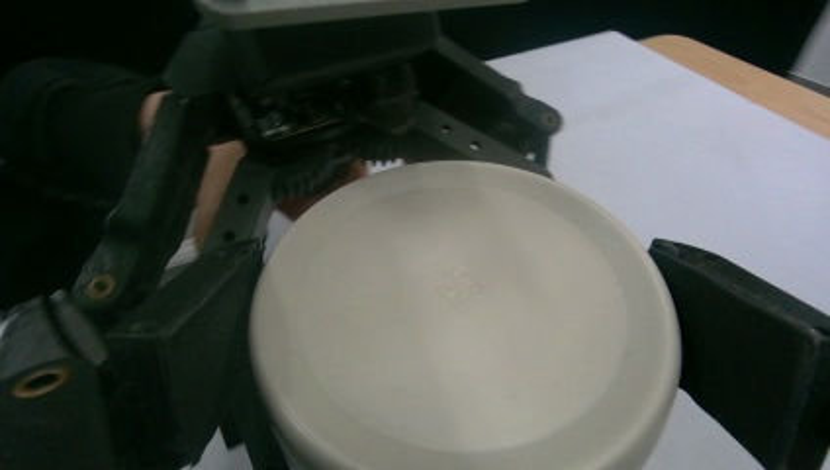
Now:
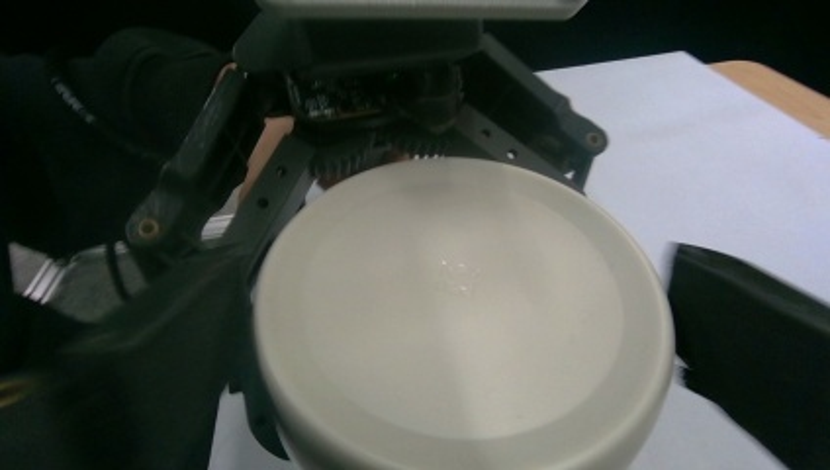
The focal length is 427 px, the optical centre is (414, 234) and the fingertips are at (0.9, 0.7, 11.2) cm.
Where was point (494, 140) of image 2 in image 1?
[455, 134]
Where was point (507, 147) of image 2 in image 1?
[470, 140]
